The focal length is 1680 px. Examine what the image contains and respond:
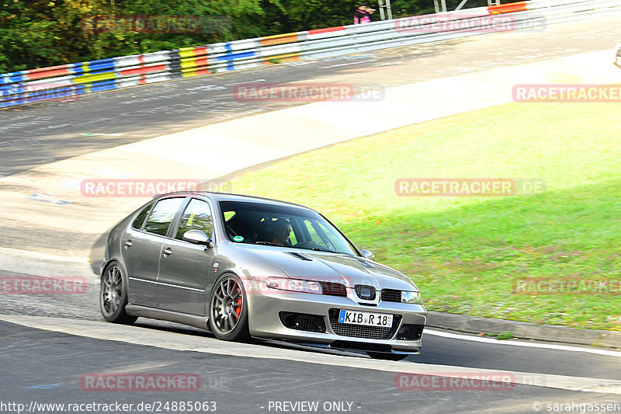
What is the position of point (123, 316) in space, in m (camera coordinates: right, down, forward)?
(-2.03, 1.18, 18.17)

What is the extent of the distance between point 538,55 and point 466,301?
132 ft

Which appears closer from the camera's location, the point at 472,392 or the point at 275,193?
the point at 472,392

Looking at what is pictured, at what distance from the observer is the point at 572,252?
81.3 ft

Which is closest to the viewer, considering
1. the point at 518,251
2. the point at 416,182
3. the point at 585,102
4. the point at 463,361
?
the point at 463,361

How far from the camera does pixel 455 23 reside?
7137 cm

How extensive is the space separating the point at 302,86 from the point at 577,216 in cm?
2765

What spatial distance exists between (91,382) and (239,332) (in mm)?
3709

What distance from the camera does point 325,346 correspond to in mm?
14992

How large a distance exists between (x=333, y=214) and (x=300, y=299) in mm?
17481

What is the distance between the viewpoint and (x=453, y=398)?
432 inches

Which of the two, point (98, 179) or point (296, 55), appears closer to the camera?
point (98, 179)

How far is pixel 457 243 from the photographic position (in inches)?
1065

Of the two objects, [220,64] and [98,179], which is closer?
[98,179]

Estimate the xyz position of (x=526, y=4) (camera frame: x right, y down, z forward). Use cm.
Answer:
(956, -896, 7425)

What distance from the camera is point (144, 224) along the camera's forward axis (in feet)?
60.7

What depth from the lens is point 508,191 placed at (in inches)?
1303

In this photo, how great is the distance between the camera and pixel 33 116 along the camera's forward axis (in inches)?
2013

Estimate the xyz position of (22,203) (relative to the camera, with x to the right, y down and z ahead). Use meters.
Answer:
(-5.88, -0.08, 34.31)

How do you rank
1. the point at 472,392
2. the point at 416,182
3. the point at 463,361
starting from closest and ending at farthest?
the point at 472,392 < the point at 463,361 < the point at 416,182

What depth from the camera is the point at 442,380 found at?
12031 mm

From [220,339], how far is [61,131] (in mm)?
31870

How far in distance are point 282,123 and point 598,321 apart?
96.7ft
